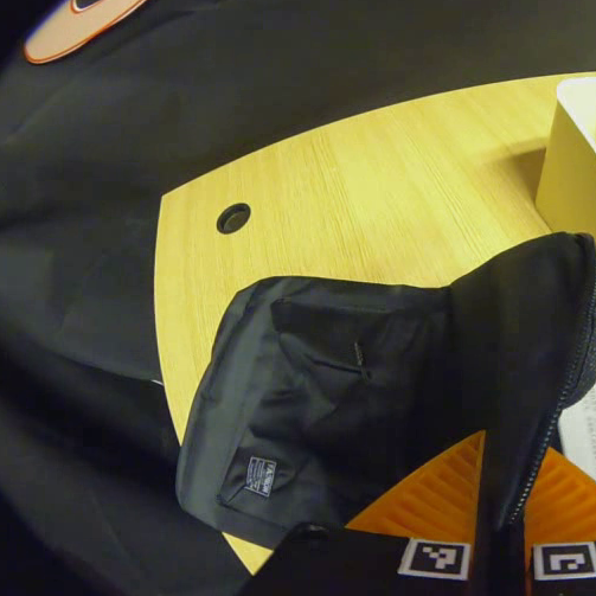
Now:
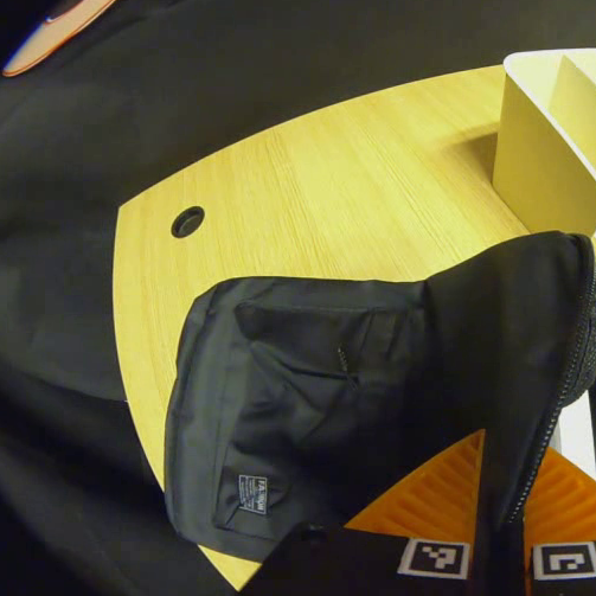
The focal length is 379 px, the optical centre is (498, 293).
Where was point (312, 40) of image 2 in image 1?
[363, 46]
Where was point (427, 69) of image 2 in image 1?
[476, 78]
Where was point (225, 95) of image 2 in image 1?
[274, 94]
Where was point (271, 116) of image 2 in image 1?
[319, 117]
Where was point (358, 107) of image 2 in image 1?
[406, 112]
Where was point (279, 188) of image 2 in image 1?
[325, 191]
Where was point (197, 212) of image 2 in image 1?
[243, 209]
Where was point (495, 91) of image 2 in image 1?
[544, 110]
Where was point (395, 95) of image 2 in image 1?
[443, 102]
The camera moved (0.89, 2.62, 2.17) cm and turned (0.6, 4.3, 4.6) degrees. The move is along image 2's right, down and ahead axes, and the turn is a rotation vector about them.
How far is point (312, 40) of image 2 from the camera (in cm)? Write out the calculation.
In image 1: (363, 46)
Lens distortion: too large to triangulate
Depth by eye ≈ 37.0 cm
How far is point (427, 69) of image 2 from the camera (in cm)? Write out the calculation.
In image 1: (476, 78)
Lens distortion: too large to triangulate
Depth by eye ≈ 54.8 cm
